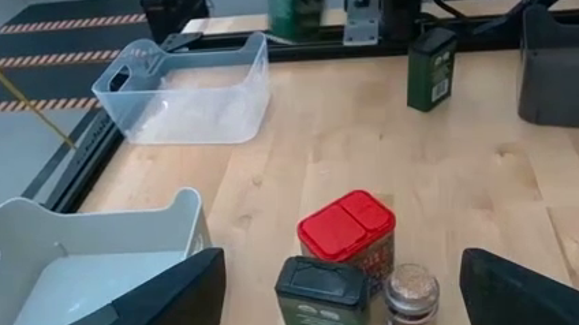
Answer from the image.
Comparing pixel (x=130, y=70) with pixel (x=314, y=273), the nearer to the camera is pixel (x=314, y=273).
Pixel (x=130, y=70) and pixel (x=271, y=78) are 0.192 metres apart.
In the real scene, pixel (x=551, y=100) and pixel (x=314, y=273) are separated by 0.345 metres, point to point.
The Euclidean distance from pixel (x=100, y=146) to pixel (x=540, y=305) measures 0.562 metres.
Relative to the camera, pixel (x=100, y=146) sits at a depth of 0.559 metres.
The estimated depth of pixel (x=540, y=305) from the camera is 0.073 metres.
Pixel (x=551, y=100) sits 0.466 metres from the camera.
